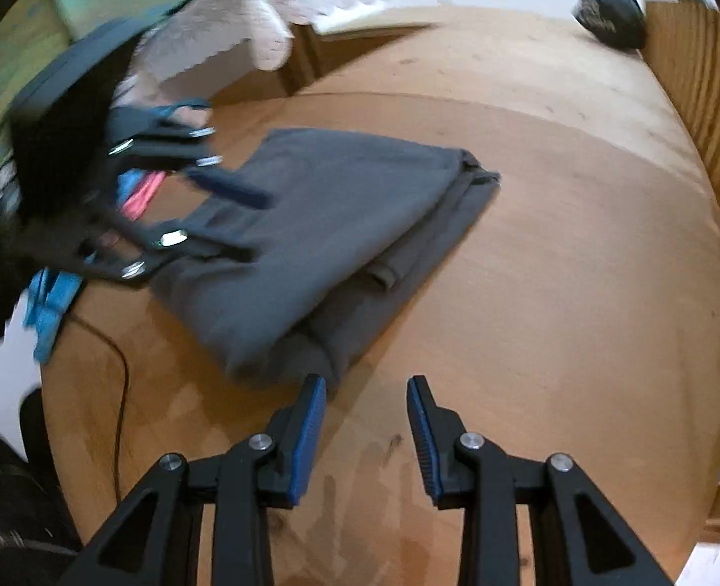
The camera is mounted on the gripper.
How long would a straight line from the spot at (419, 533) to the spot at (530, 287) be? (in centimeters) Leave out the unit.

17.2

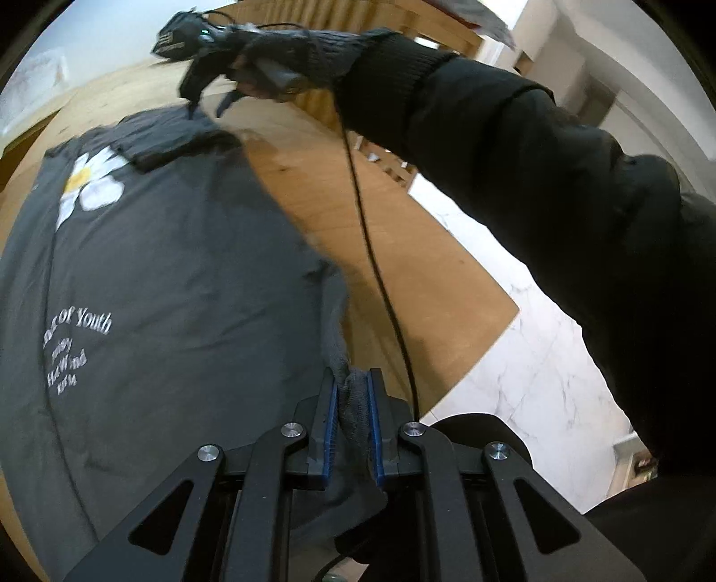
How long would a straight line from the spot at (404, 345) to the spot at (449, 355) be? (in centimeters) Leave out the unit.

3.9

